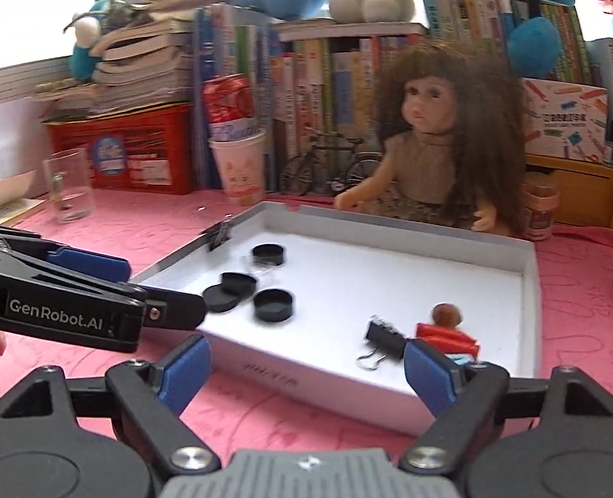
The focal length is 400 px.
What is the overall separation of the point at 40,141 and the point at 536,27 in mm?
914

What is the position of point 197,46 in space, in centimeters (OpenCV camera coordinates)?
(-17.0, -31.2, 55.4)

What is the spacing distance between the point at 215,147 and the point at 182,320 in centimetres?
38.7

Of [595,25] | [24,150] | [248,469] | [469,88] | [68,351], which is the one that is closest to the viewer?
[248,469]

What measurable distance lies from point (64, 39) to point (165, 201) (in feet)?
1.791

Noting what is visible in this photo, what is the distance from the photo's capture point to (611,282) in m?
0.331

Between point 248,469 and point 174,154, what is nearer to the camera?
point 248,469

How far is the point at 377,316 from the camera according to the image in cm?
31.3

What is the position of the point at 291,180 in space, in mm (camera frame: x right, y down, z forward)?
(-22, -102, 594)

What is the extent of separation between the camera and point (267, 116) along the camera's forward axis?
593 millimetres

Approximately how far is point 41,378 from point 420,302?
296 mm

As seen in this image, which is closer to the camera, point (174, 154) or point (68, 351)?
point (68, 351)

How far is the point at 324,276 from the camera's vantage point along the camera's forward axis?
37.5 cm

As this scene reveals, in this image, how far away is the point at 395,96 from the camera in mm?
432

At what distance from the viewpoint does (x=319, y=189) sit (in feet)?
1.909

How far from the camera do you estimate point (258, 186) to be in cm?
57.0

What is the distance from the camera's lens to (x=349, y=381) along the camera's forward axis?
0.208 m
